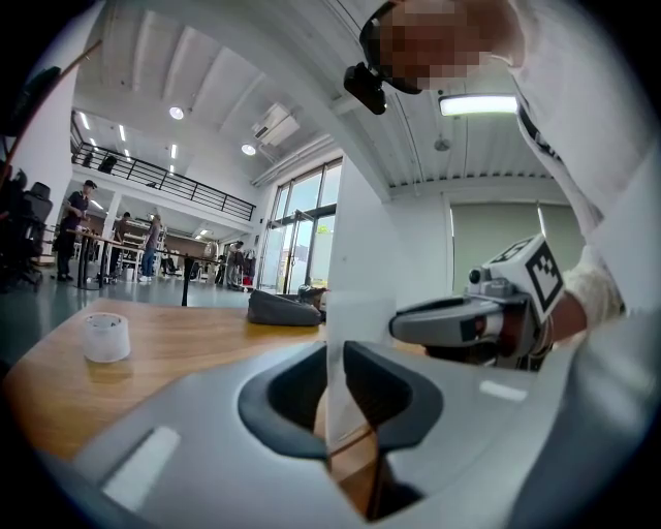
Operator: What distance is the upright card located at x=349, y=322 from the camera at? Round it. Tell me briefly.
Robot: Roughly 0.1m from the viewpoint.
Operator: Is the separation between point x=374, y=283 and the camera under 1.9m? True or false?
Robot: False.
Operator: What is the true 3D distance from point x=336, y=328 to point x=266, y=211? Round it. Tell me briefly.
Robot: It comes to 5.9m.
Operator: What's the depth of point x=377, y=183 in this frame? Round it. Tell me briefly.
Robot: Roughly 2.4m.
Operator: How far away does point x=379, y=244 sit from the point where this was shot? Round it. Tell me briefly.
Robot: Maybe 2.8m.
